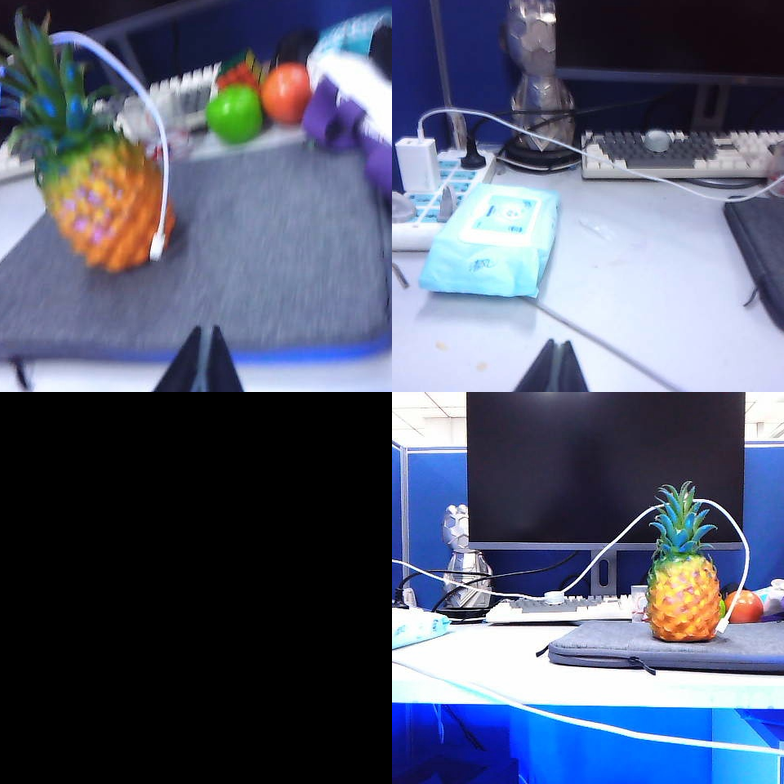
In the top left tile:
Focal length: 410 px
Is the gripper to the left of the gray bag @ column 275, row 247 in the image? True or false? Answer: True
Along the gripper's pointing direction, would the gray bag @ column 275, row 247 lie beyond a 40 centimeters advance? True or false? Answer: False
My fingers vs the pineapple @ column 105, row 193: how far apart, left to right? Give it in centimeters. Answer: Left 11.2 centimeters
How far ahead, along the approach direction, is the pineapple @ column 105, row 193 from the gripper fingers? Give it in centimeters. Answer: 21.9 centimeters
